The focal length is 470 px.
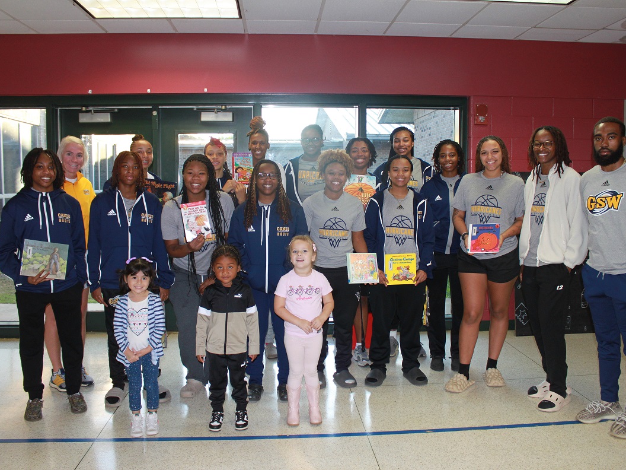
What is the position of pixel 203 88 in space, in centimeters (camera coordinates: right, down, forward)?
(-112, -151, 489)

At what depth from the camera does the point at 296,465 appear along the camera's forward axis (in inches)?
99.6

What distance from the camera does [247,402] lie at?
298 cm

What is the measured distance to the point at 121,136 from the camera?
5112mm

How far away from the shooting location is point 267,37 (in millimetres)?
4873

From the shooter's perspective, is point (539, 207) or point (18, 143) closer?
point (539, 207)

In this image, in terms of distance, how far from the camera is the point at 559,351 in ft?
10.4

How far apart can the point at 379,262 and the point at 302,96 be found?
229 cm

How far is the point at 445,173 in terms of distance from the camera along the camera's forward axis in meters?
3.92

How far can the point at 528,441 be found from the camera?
9.03 ft

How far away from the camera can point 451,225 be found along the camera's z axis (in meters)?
3.82

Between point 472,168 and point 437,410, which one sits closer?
point 437,410

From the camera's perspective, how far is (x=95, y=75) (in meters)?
4.87

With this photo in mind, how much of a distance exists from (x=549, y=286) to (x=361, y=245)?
128 cm

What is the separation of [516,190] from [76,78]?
14.2ft

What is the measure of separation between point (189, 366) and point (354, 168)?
6.63 feet

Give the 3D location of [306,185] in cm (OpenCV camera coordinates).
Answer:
(-6, -42, 405)

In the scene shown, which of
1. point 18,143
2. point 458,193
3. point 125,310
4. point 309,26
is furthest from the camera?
point 18,143

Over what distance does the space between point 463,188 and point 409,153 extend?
2.57 ft

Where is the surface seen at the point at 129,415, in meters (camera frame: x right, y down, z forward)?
(-1.20, 1.19, 3.13)

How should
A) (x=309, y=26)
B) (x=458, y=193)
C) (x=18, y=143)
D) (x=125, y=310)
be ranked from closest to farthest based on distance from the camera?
1. (x=125, y=310)
2. (x=458, y=193)
3. (x=309, y=26)
4. (x=18, y=143)

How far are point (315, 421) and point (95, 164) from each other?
3.79 metres

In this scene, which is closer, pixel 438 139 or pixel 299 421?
pixel 299 421
